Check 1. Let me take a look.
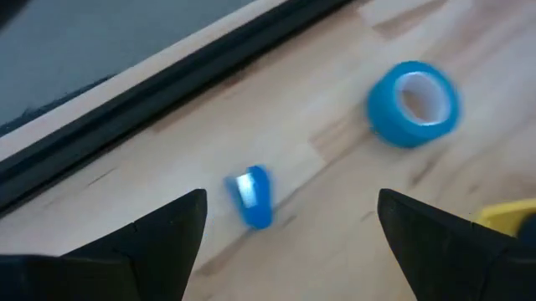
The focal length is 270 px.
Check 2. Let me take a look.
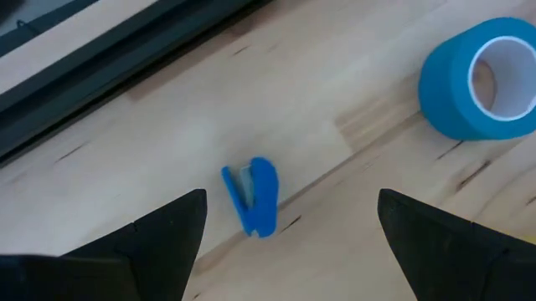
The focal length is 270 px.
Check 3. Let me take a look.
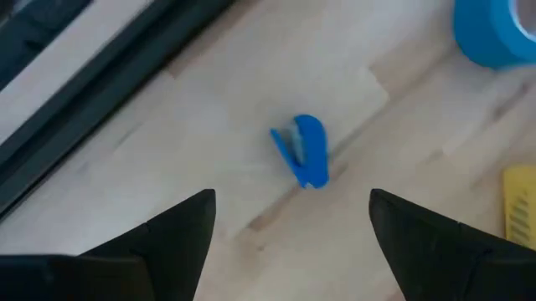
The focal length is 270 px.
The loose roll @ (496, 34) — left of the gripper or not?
no
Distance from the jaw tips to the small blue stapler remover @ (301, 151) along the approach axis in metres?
0.035 m
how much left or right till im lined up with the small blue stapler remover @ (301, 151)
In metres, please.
right by 0.006 m
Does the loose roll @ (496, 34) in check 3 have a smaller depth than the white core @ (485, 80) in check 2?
yes
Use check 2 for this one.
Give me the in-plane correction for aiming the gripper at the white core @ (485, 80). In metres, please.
right by 0.117 m / up by 0.042 m
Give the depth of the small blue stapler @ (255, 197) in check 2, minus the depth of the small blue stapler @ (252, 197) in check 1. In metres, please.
-0.034 m
